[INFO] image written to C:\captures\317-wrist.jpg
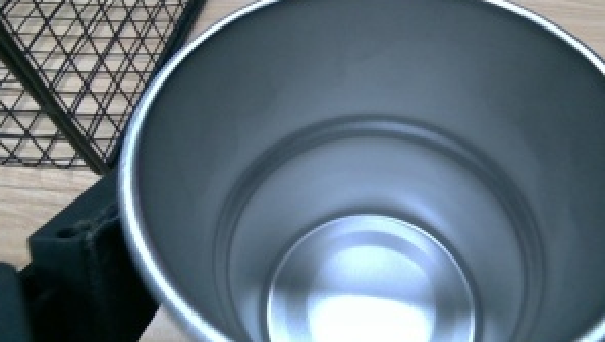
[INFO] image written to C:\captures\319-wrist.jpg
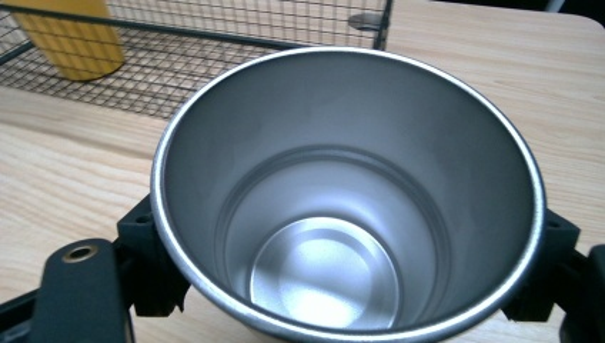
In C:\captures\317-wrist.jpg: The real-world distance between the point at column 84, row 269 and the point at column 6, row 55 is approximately 8.6 cm.
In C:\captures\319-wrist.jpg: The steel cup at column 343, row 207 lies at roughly 12.2 cm from the camera.
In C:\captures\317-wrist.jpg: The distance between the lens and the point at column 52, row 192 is 17.1 cm.
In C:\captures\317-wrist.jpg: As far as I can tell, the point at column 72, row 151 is 18.2 cm from the camera.
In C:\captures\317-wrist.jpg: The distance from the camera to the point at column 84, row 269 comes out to 6.3 cm.
